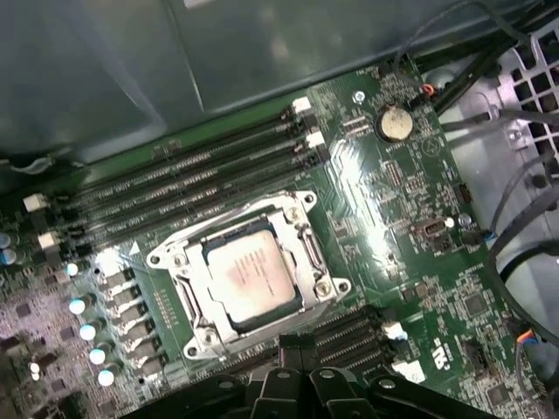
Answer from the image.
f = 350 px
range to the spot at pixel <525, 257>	22.3 cm
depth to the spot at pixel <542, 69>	20.6 cm
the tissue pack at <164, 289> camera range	Not visible
